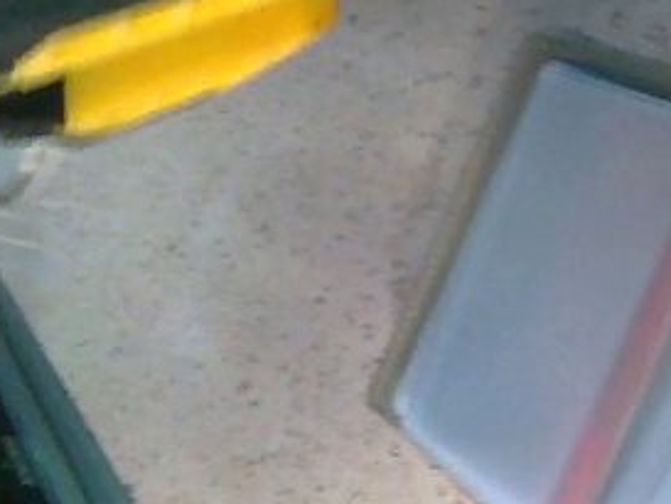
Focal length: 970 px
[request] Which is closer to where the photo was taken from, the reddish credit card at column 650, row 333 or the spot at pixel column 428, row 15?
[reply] The reddish credit card at column 650, row 333
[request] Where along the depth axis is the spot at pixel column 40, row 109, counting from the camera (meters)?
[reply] 0.20 meters
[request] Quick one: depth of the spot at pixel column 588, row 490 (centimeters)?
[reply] 19 centimeters
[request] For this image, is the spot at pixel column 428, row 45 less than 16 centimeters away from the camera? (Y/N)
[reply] N
